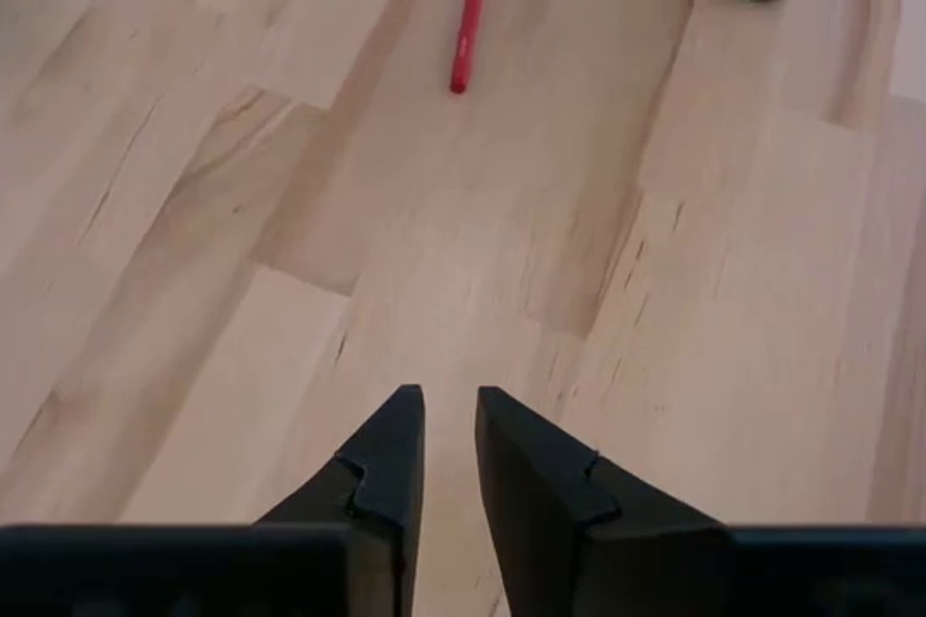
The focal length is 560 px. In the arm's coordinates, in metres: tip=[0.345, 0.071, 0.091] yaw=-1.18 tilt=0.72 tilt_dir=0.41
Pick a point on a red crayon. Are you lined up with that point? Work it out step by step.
Red crayon: at (472, 31)
Spot straight below the gripper: (436, 458)
Gap right in the picture ≈ 0.020 m
Gap up in the picture ≈ 0.194 m
Picture right, in the arm's axes = (cos(yaw), sin(yaw)) = (cos(-1.18), sin(-1.18)) = (0.381, -0.925)
Picture up, in the arm's axes = (-sin(yaw), cos(yaw)) = (0.925, 0.381)
Move = gap right × picture right + gap up × picture up = 0.020 × (0.381, -0.925) + 0.194 × (0.925, 0.381) = (0.187, 0.055) m
New position = tip + move = (0.345, 0.071) + (0.187, 0.055) = (0.532, 0.126) m
Distance to move = √(0.187² + 0.055²) = 0.195 m
Lined up (within 0.02 m)? 0.195 ≥ 0.02, so no
